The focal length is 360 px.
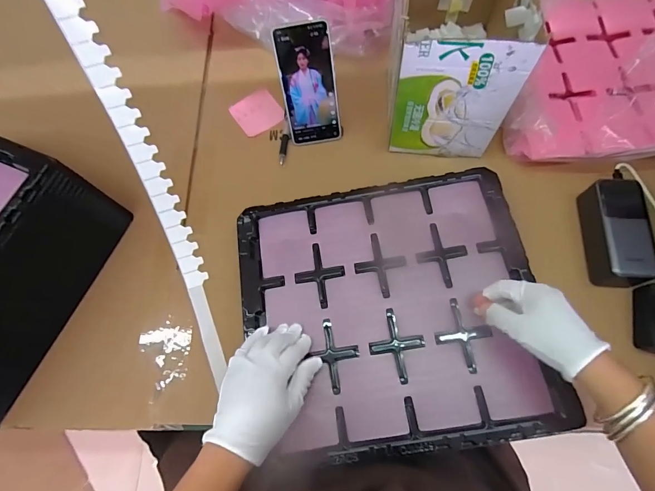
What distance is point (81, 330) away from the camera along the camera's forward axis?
0.536 m

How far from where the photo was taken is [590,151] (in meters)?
0.487

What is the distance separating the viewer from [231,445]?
1.190 feet

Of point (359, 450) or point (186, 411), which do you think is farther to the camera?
point (186, 411)

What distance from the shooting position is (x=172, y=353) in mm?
489

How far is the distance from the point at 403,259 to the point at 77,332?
492 millimetres

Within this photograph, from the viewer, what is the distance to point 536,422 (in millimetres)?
398

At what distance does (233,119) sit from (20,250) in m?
0.353

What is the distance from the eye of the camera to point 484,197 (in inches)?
19.45

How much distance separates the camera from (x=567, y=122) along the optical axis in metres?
0.511

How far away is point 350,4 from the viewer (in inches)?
22.04

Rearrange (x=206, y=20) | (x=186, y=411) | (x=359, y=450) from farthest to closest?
(x=206, y=20)
(x=186, y=411)
(x=359, y=450)

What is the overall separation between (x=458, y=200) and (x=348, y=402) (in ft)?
1.008

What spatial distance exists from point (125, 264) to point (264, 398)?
0.346m

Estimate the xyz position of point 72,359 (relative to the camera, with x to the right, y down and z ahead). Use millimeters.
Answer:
(-381, 170, 533)

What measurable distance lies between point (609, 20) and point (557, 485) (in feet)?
2.512

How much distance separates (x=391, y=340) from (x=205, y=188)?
1.176ft

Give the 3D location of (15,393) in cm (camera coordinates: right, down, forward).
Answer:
(-42.3, 20.1, 48.3)

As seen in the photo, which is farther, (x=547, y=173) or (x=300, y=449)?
(x=547, y=173)

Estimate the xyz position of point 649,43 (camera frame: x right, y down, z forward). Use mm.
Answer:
(414, -259, 458)

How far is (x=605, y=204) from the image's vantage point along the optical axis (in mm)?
452

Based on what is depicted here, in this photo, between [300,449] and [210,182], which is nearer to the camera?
[300,449]

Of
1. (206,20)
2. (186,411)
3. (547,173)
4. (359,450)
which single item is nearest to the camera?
(359,450)
